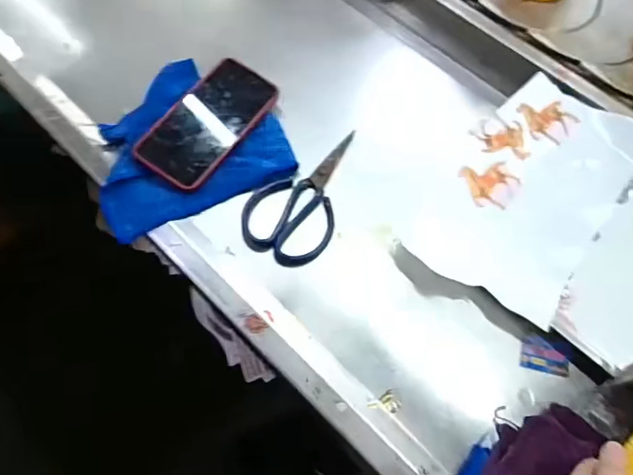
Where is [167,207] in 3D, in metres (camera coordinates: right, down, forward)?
(-0.156, -0.031, 0.522)

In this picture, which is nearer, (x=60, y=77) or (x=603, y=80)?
(x=603, y=80)

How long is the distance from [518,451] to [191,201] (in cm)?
38.6

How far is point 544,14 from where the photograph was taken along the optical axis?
66.1cm

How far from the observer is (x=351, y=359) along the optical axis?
946 millimetres

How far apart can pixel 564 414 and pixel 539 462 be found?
0.184ft

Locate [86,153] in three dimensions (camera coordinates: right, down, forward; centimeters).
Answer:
(-24.8, -9.0, 53.6)

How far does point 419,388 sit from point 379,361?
8.6cm

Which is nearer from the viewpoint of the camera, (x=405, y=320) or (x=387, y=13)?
(x=387, y=13)

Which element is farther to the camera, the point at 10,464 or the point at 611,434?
the point at 10,464

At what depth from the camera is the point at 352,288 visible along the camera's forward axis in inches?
37.30

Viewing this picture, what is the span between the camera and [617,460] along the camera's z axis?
1.105 ft

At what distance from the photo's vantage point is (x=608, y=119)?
1.860ft

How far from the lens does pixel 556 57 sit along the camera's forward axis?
621 millimetres

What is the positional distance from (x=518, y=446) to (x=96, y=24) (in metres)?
0.98

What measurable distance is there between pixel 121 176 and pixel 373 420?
1.119 feet

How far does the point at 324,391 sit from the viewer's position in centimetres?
44.0

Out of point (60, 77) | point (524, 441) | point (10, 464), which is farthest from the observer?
point (10, 464)

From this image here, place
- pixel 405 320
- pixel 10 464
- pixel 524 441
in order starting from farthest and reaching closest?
pixel 10 464 → pixel 405 320 → pixel 524 441

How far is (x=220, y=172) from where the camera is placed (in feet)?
1.77

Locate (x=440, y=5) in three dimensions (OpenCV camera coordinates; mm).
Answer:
(163, -306, 657)

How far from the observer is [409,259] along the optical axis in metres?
0.50
